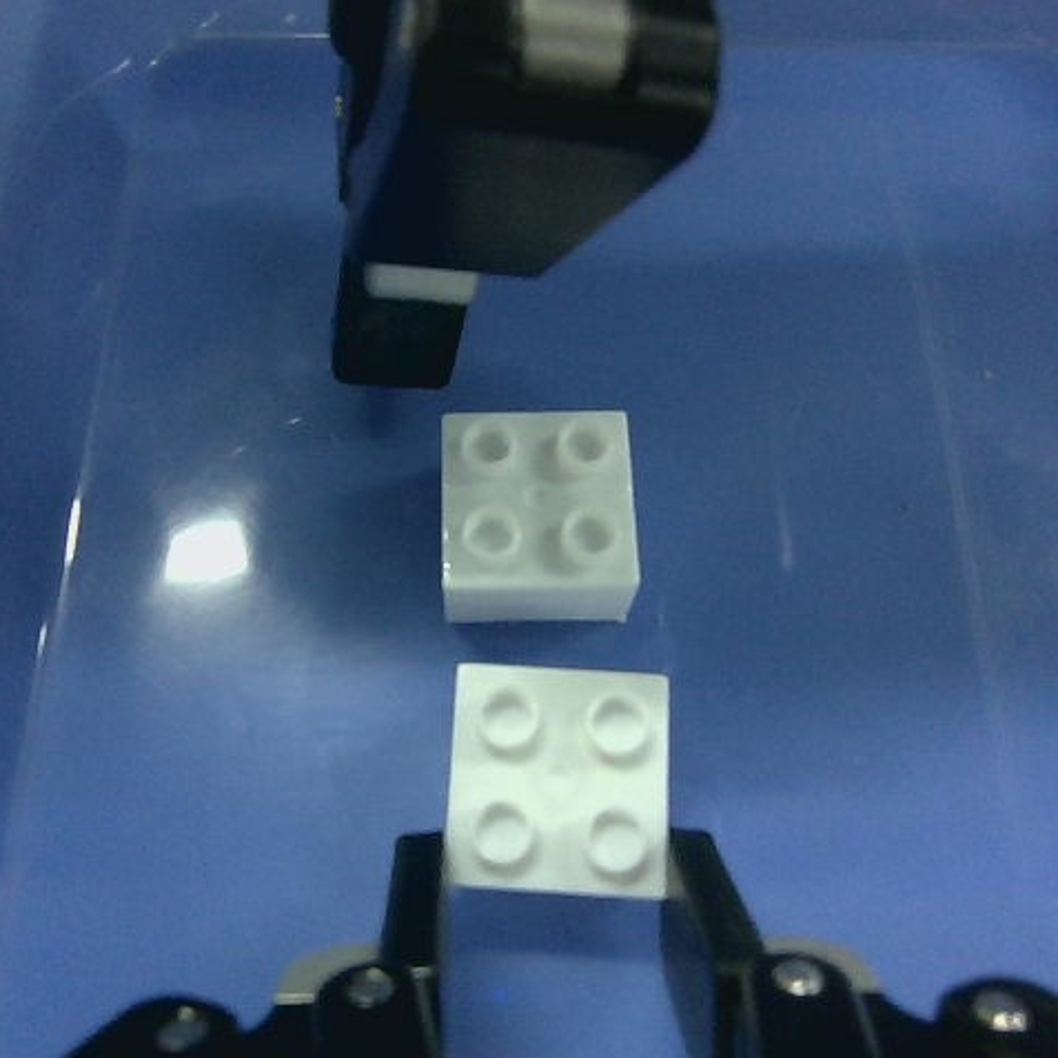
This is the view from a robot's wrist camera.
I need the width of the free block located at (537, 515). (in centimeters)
Around 3.2 centimetres across.

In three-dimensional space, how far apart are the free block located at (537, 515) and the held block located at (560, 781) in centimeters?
About 4.3 centimetres.

